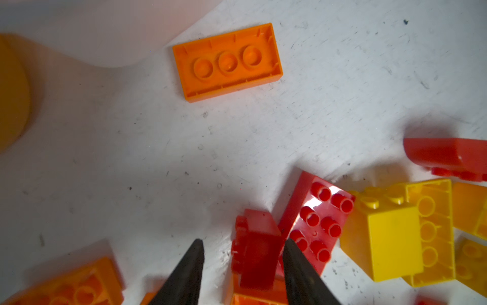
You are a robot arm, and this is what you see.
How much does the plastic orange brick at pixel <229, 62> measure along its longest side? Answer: Approx. 65 mm
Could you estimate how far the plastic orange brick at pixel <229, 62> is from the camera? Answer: Approx. 113 mm
